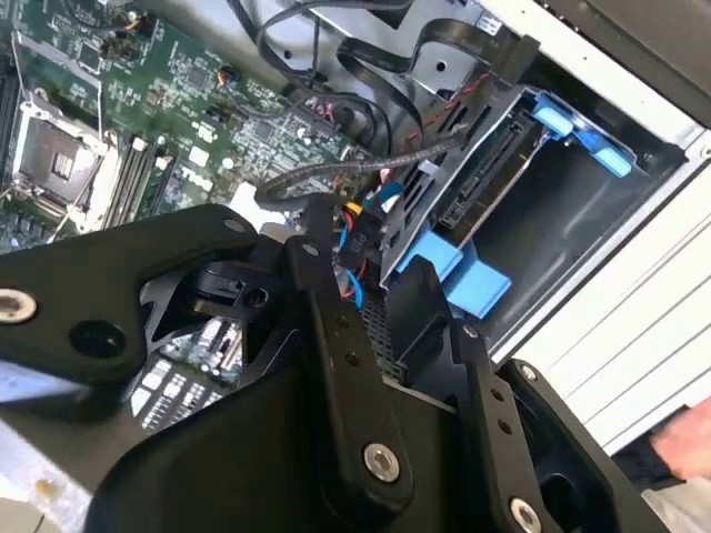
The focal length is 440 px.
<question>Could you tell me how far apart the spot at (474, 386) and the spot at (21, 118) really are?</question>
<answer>406 millimeters</answer>
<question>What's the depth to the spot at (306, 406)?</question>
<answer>78 millimeters</answer>
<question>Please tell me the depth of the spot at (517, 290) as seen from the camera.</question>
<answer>236 millimeters</answer>
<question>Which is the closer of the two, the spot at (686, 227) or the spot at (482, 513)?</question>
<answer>the spot at (482, 513)</answer>
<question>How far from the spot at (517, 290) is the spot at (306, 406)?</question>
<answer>186 millimeters</answer>
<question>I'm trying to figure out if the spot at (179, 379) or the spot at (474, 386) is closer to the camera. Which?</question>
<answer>the spot at (474, 386)</answer>
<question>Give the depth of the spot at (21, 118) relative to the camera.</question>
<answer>343 millimeters</answer>
